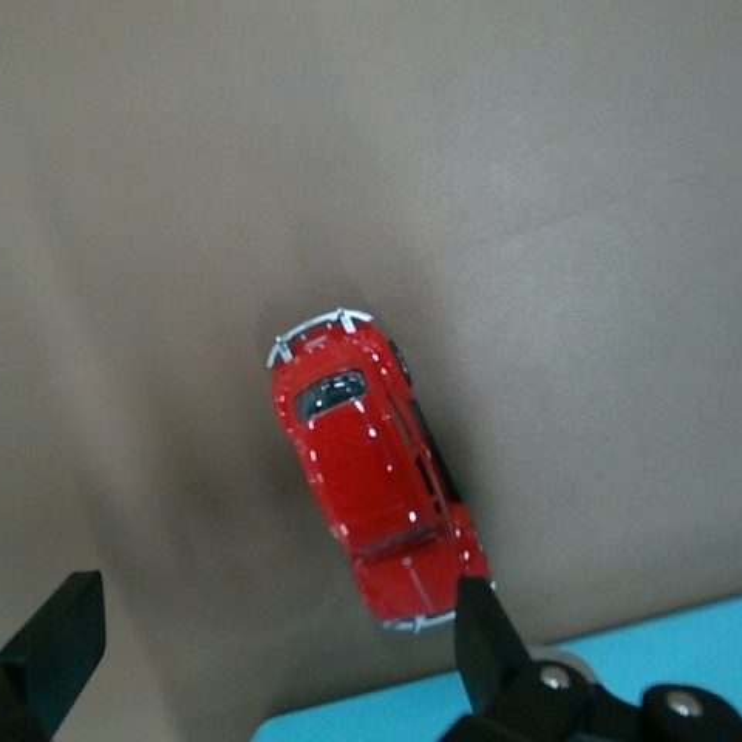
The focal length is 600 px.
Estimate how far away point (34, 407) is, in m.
0.235
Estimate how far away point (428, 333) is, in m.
0.209
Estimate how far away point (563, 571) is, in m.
0.211
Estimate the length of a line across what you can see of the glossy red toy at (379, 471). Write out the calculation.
True size ≈ 11.0 cm
Opposite edges: (309, 322), (448, 618)
Size in the image = √((448 − 309)² + (618 − 322)²) = 327 px
